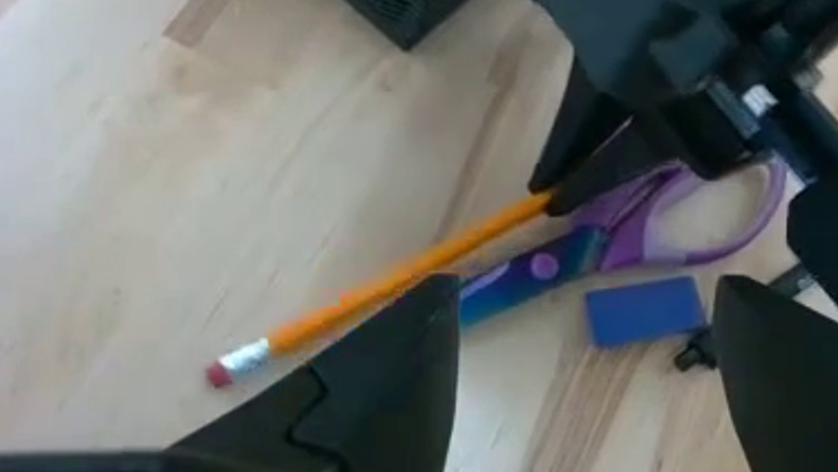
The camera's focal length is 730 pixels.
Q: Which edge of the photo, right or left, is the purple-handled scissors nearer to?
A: Right.
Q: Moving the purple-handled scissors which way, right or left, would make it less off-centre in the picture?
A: Left.
